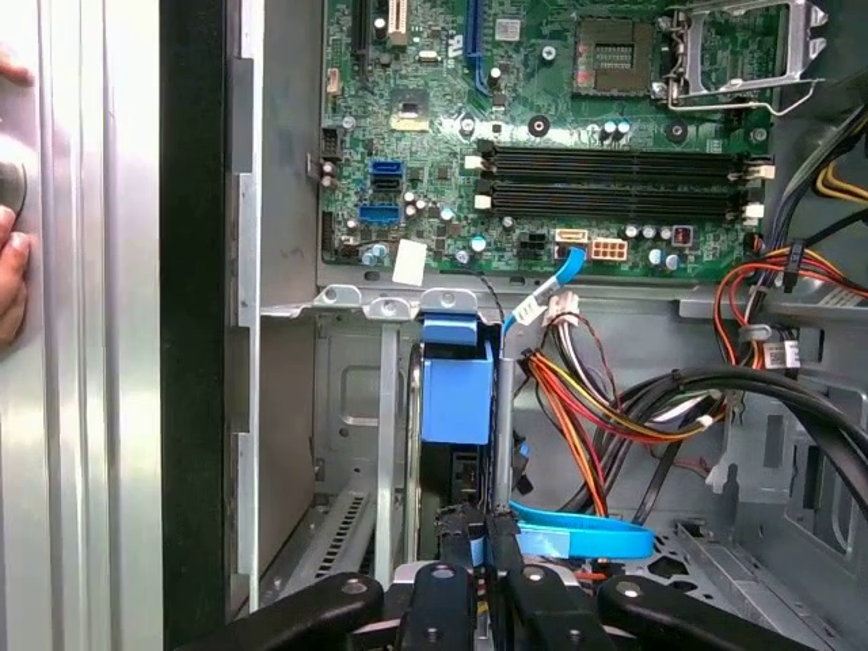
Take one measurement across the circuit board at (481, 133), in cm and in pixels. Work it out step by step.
Physical size ≈ 24.7 cm
Edges: (323, 129), (768, 143)
Size in the image = √((768 - 323)² + (143 - 129)²) = 445 px
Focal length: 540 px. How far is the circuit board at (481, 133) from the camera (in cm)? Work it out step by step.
Depth = focal length · physical size / size in the image = 540 · 24.7 / 445 = 30.0 cm
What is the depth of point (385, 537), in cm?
17.8
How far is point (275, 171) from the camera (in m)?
0.244
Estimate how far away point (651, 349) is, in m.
0.317
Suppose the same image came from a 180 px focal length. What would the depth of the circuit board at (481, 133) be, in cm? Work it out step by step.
Depth = focal length · physical size / size in the image = 180 · 24.7 / 445 = 10.0 cm
